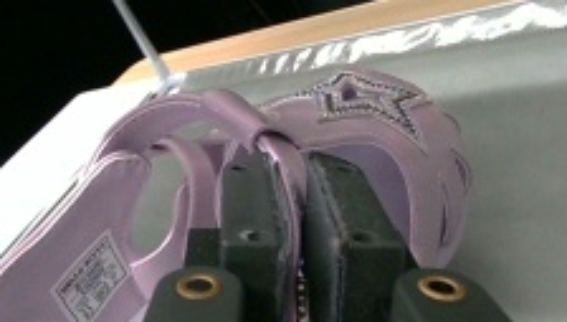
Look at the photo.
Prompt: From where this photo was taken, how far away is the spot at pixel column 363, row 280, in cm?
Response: Roughly 7 centimetres.

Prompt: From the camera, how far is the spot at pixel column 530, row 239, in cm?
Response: Roughly 20 centimetres.

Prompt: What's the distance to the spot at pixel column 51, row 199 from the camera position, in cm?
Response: Roughly 41 centimetres.

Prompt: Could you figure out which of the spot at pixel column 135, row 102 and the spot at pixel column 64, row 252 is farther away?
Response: The spot at pixel column 135, row 102.

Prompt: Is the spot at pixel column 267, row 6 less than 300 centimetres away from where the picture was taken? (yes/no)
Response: Yes.

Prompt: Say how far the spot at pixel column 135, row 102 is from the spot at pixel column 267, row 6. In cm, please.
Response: Roughly 117 centimetres.

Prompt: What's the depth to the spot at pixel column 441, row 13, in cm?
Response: Roughly 36 centimetres.

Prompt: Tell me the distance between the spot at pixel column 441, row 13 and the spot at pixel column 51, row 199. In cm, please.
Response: Roughly 31 centimetres.

